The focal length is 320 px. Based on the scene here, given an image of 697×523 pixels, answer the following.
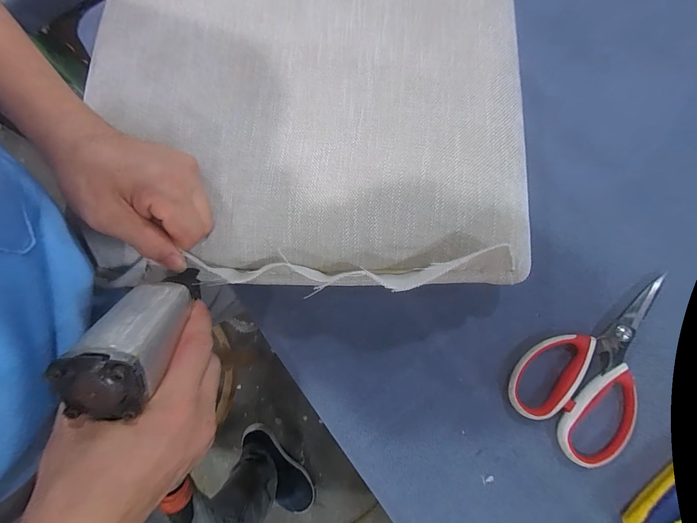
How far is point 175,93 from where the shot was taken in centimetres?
31.0

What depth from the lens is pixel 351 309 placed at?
1.035ft

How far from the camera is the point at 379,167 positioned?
275mm

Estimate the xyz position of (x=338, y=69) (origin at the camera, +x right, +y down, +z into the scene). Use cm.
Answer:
(-0.9, -18.0, 29.8)

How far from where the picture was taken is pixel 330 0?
1.038ft

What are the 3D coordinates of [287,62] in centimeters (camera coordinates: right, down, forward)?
(-5.9, -19.2, 30.7)

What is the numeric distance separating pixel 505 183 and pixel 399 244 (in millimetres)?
103

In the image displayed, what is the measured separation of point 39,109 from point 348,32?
25.8 centimetres

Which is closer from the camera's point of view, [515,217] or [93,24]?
[515,217]

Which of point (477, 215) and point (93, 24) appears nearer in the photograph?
point (477, 215)

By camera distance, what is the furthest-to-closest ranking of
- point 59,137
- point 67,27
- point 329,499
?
point 329,499
point 67,27
point 59,137

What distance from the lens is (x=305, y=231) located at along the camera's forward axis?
276mm

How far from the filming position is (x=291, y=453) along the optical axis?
930 mm

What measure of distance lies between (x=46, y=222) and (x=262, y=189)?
169 millimetres

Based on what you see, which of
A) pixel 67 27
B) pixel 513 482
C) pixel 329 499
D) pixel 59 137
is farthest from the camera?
pixel 329 499

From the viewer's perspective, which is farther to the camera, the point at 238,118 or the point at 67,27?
the point at 67,27

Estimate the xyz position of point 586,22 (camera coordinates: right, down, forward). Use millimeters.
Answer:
(303, -304, 404)

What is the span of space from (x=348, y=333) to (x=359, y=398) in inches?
2.37

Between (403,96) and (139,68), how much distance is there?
0.860 ft

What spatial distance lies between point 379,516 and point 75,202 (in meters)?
1.07

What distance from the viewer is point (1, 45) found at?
22.4 cm

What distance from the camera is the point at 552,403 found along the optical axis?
27.5 cm

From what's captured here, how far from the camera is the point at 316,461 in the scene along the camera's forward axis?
92.3 cm
